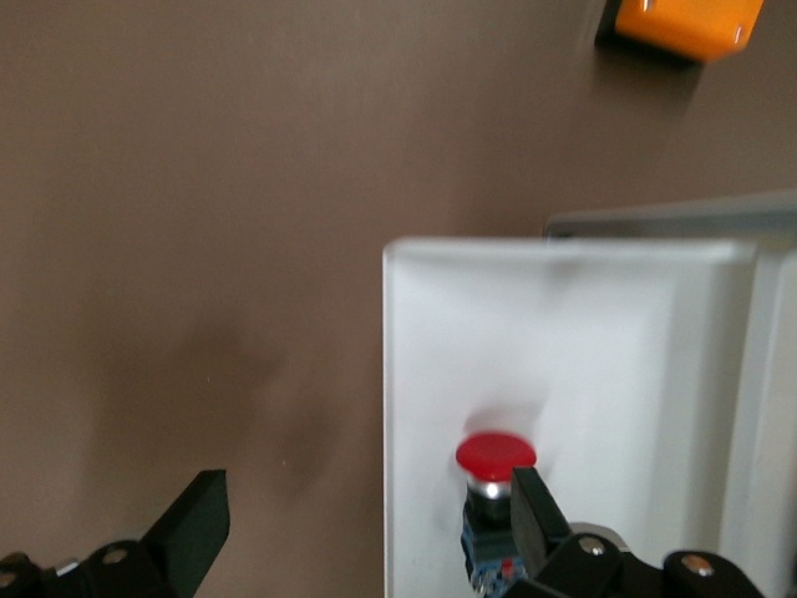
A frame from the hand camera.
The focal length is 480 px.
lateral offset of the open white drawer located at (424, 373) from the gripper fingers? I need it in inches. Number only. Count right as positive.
+0.9

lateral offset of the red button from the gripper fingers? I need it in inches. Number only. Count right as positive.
+2.2

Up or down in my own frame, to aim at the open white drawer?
up

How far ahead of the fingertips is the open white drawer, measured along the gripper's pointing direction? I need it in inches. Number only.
2.8

